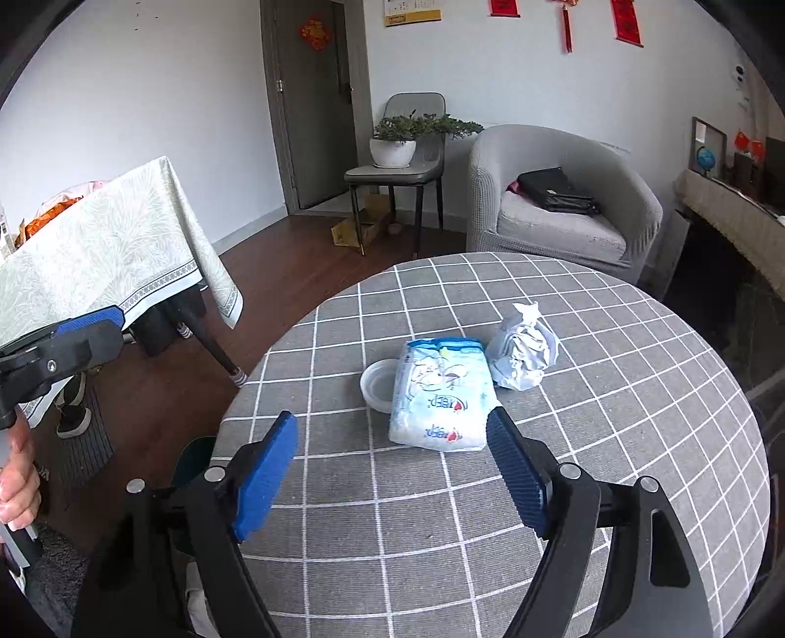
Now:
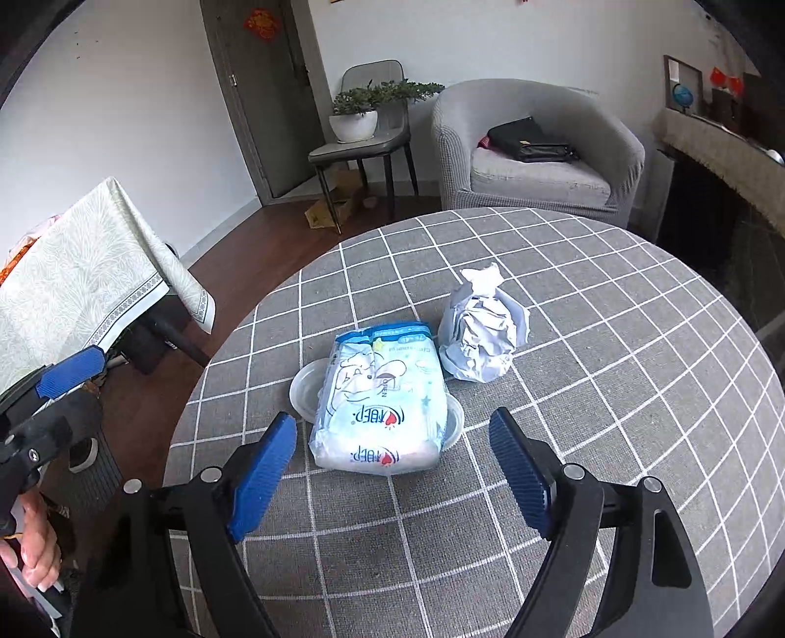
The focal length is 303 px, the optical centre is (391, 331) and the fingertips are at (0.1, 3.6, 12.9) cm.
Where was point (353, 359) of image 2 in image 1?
[424, 360]
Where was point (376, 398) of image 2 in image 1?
[446, 390]
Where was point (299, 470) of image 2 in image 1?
[363, 448]
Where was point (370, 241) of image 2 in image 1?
[422, 269]
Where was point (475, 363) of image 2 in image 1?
[516, 374]
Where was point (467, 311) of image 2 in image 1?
[516, 334]
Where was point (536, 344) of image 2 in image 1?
[557, 369]
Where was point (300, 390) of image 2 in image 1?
[368, 382]
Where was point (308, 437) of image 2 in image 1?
[380, 419]
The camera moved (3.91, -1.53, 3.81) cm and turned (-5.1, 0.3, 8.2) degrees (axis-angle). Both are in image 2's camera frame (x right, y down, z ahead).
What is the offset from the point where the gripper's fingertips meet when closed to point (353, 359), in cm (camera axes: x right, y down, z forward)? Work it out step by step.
Same point in image 1: (424, 360)
Lens distortion: small
Corrected for the turn = (424, 360) rotated by (5.1, -0.3, -8.2) degrees = (424, 328)
Parallax in x = 424 - 353 = 71 px
Pixels from centre = 424 - 391 = 33 px
Depth = (focal length · move right - pixels from centre · move ahead) / parallax = (303 · 3.91 - 33 · 3.81) / 71 = (1184.73 - 125.73) / 71 = 1059 / 71 = 14.9 cm
Right of the camera = (x - centre x) · depth / focal length = (353 - 391) · 14.9 / 303 = -1.9 cm
Down from the camera = (y - centre y) · depth / focal length = (359 - 331) · 14.9 / 303 = 1.4 cm
Offset = (right, down, depth) - fingertips = (-1.9, 1.4, 14.9) - (0.1, 3.6, 12.9) = (-2.0, -2.2, 2.0) cm
Would closing now pinch that exact spot? no
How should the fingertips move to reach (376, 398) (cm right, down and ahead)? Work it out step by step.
Same point in image 1: (446, 390)
Lens distortion: small
Corrected for the turn = (446, 390) rotated by (5.1, -0.3, -8.2) degrees = (450, 354)
Parallax in x = 450 - 376 = 74 px
Pixels from centre = 450 - 391 = 59 px
Depth = (focal length · move right - pixels from centre · move ahead) / parallax = (303 · 3.91 - 59 · 3.81) / 74 = (1184.73 - 224.79) / 74 = 959.94 / 74 = 13.0 cm
Right of the camera = (x - centre x) · depth / focal length = (376 - 391) · 13.0 / 303 = -0.6 cm
Down from the camera = (y - centre y) · depth / focal length = (398 - 331) · 13.0 / 303 = 2.9 cm
Offset = (right, down, depth) - fingertips = (-0.6, 2.9, 13.0) - (0.1, 3.6, 12.9) = (-0.7, -0.7, 0.1) cm
Would closing now pinch that exact spot? yes
